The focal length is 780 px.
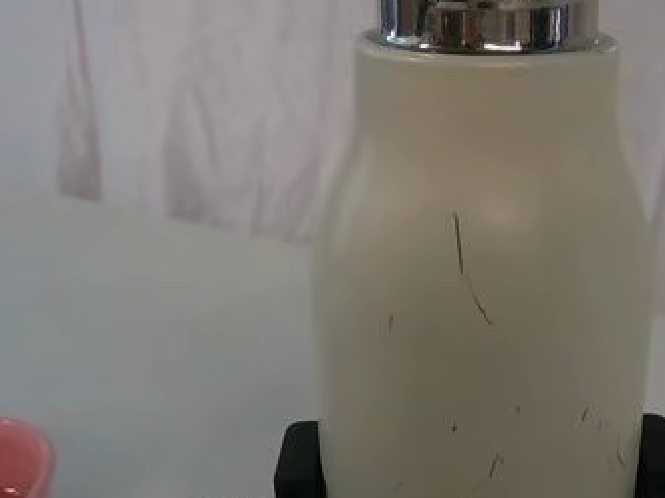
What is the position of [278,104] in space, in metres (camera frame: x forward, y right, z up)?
(0.645, -0.042, 0.119)

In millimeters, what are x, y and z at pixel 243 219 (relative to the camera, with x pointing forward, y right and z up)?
(709, -77, 27)

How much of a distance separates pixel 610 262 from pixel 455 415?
0.04 m

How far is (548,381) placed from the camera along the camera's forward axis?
134 millimetres

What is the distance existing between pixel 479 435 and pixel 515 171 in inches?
1.90

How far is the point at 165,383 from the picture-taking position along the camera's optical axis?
0.43 meters

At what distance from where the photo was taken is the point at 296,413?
0.40 meters

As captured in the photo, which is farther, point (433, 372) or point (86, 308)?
point (86, 308)

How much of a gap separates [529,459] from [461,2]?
0.08m

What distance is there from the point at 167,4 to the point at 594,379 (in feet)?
2.01

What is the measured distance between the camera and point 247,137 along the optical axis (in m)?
0.68

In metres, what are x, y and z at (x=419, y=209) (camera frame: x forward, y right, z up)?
(0.128, 0.014, 0.007)

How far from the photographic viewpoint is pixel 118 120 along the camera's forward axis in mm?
749

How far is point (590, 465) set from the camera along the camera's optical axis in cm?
14.2

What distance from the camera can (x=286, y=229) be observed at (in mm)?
687

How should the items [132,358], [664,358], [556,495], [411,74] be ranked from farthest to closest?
[132,358]
[664,358]
[556,495]
[411,74]

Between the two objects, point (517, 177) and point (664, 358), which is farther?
point (664, 358)

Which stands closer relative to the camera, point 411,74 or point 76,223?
point 411,74

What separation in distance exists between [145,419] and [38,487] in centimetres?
17.9

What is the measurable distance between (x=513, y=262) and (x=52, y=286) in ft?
1.59

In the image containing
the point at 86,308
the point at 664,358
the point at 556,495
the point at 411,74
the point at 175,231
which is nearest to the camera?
the point at 411,74

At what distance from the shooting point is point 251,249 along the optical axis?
598mm

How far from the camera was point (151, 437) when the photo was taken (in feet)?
1.28
